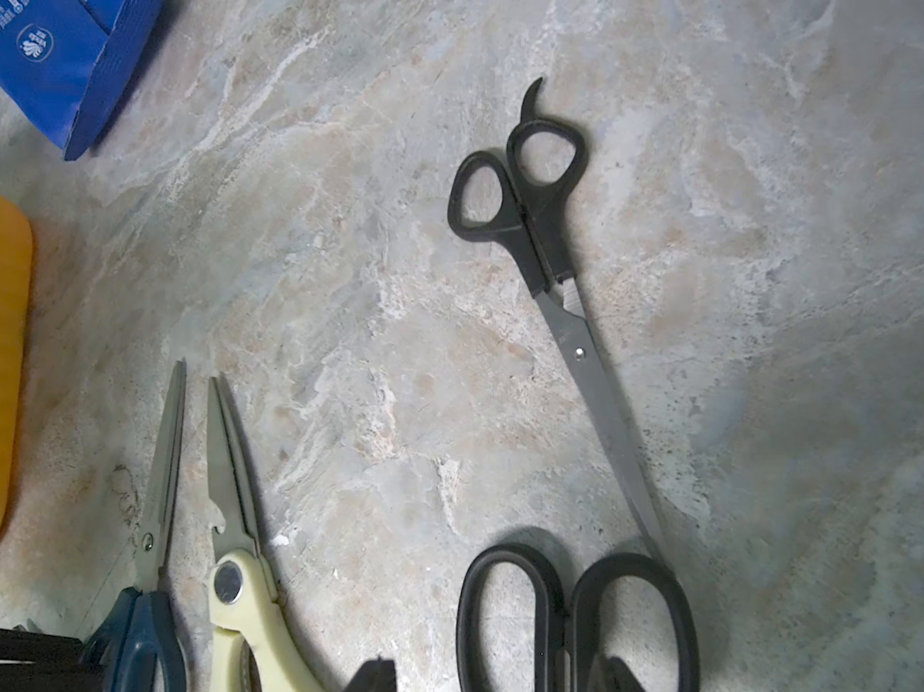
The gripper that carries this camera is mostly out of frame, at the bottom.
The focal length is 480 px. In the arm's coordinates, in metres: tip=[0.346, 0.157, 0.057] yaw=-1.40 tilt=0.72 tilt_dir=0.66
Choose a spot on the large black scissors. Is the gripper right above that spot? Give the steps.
Large black scissors: at (562, 625)
Spot straight below the gripper: (547, 624)
Gap right in the image ≈ 0.004 m
Gap up in the image ≈ -0.001 m
Image right, in the arm's axes = (cos(yaw), sin(yaw)) = (cos(-1.40), sin(-1.40)) = (0.170, -0.985)
Image up, in the arm's axes = (-sin(yaw), cos(yaw)) = (0.985, 0.170)
Move = gap right · image right + gap up · image up = 0.004 · (0.170, -0.985) + (-0.001) · (0.985, 0.170) = (0.000, -0.004) m
New position = tip + move = (0.346, 0.157) + (0.000, -0.004) = (0.346, 0.153) m
Distance to move = √(0.000² + (-0.004)²) = 0.004 m
Lined up (within 0.02 m)? 0.004 < 0.02, so yes
